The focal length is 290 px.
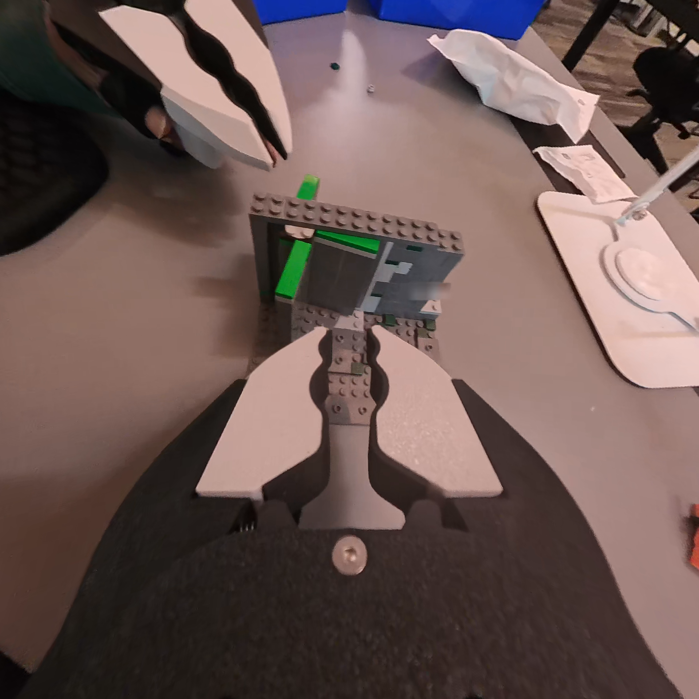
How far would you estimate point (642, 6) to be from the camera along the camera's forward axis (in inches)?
130.54

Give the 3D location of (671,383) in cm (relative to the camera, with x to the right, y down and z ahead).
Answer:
(27.2, 2.8, 24.8)

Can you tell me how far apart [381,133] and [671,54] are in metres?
2.229

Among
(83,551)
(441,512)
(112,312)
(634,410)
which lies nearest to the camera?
(441,512)

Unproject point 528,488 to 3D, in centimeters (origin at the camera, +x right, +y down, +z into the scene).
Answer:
(3.9, 3.0, 6.4)

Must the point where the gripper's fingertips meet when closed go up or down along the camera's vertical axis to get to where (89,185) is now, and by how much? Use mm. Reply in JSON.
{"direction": "up", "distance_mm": 109}

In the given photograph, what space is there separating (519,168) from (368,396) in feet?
1.119

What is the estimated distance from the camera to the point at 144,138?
0.248m

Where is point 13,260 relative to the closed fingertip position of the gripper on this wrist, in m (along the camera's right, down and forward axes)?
(-0.212, -0.047, 0.040)

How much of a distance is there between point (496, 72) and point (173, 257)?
0.425m

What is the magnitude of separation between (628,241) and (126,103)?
0.446m

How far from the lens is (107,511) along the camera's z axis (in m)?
0.144

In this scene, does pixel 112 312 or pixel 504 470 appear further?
pixel 112 312

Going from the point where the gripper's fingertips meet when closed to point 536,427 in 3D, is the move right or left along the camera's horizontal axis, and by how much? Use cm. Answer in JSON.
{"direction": "right", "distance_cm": 13.4}

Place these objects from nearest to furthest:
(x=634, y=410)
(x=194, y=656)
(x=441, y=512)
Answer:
(x=194, y=656) < (x=441, y=512) < (x=634, y=410)

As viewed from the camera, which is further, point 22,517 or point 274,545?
point 22,517

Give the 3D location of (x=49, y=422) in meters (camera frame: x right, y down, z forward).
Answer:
(-0.158, 0.039, 0.154)

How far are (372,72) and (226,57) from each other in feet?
0.988

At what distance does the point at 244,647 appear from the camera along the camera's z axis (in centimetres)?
4.0

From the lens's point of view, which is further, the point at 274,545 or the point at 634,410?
the point at 634,410

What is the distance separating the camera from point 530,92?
34.3 centimetres

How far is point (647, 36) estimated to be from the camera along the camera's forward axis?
10.609 feet

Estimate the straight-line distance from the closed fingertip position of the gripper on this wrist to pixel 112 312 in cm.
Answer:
15.5

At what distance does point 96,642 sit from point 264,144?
188 mm

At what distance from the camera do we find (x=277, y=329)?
20.0 cm

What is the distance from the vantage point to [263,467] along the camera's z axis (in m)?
0.068

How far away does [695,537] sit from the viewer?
19.6 cm
